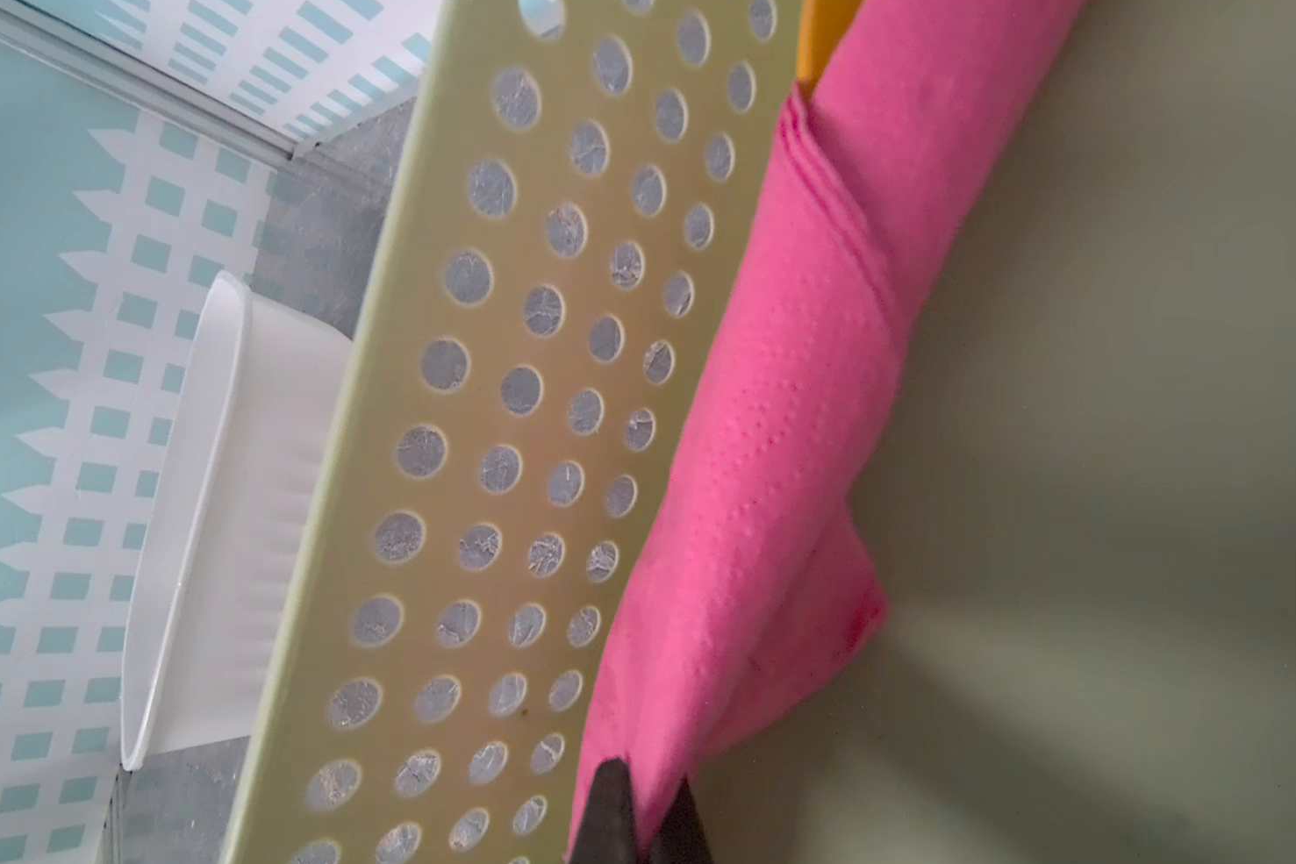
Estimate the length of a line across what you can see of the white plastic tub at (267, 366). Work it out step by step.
Real size: about 21.7 cm
Opposite edges: (167, 750), (283, 306)
Apparent size = sqrt((283 - 167)^2 + (750 - 306)^2) = 459 px
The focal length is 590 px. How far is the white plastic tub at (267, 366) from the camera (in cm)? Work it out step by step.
Distance = focal length * real size / apparent size = 590 * 21.7 / 459 = 27.9 cm
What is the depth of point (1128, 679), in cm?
8.4
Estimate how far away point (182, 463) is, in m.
0.390
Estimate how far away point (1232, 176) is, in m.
0.080
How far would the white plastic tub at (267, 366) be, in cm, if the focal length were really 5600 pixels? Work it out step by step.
Distance = focal length * real size / apparent size = 5600 * 21.7 / 459 = 264.7 cm
